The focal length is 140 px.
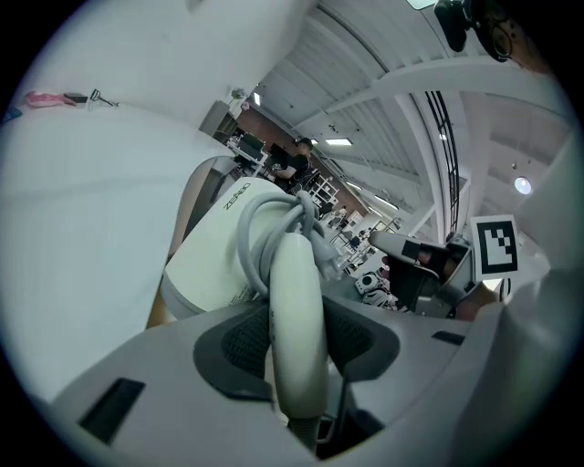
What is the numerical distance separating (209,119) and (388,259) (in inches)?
64.48

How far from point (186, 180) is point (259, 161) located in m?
3.866

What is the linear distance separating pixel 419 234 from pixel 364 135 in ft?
12.018

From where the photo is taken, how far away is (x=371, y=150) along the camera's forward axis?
2701 mm

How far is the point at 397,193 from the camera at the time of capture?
3502mm

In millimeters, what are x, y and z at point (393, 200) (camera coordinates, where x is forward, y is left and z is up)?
(3904, -3360, 1099)

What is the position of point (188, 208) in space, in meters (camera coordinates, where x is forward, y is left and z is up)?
(0.647, 0.564, 0.137)

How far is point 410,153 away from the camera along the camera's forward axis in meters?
1.820

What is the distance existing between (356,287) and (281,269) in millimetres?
2926

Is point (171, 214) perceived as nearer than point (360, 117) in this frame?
Yes

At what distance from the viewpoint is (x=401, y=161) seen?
2213 mm

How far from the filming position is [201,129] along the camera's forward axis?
1.002 meters

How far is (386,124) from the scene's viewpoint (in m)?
1.678

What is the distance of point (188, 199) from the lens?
0.598m

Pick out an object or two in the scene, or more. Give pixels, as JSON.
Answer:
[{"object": "cord", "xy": [274, 219]}]

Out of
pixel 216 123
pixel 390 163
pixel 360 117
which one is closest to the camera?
pixel 216 123

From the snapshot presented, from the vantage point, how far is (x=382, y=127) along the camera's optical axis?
5.914 feet

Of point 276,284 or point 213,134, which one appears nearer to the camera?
point 276,284
